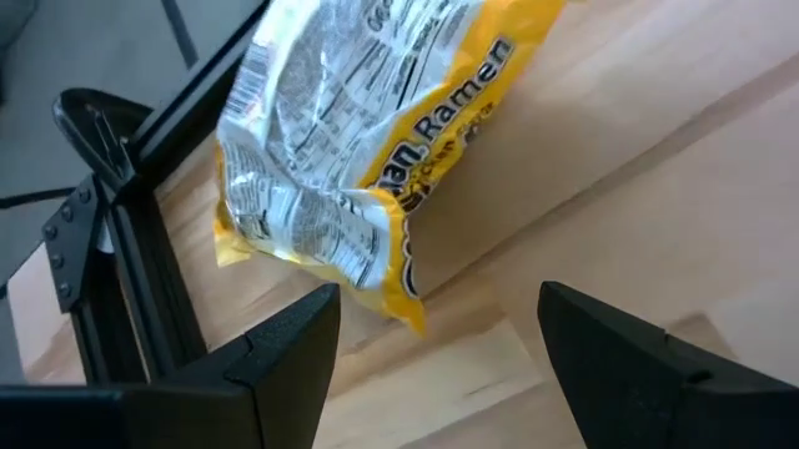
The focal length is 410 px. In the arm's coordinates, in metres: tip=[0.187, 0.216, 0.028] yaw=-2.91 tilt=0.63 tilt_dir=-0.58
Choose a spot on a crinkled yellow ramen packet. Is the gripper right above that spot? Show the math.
Crinkled yellow ramen packet: pixel (362, 137)
Where the gripper would land: (482, 290)
Offset right in the picture ≈ -0.018 m
Offset up in the picture ≈ 0.044 m
Picture right, in the arm's axes = (cos(yaw), sin(yaw)) = (cos(-2.91), sin(-2.91)) = (-0.973, -0.230)
Picture up, in the arm's axes = (-sin(yaw), cos(yaw)) = (0.230, -0.973)
Move = offset right × picture right + offset up × picture up = -0.018 × (-0.973, -0.230) + 0.044 × (0.230, -0.973) = (0.028, -0.039) m
Goal = tip + move = (0.187, 0.216) + (0.028, -0.039) = (0.215, 0.177) m
Distance to move = √(0.028² + (-0.039)²) = 0.048 m
Lined up (within 0.02 m)? 0.048 ≥ 0.02, so no
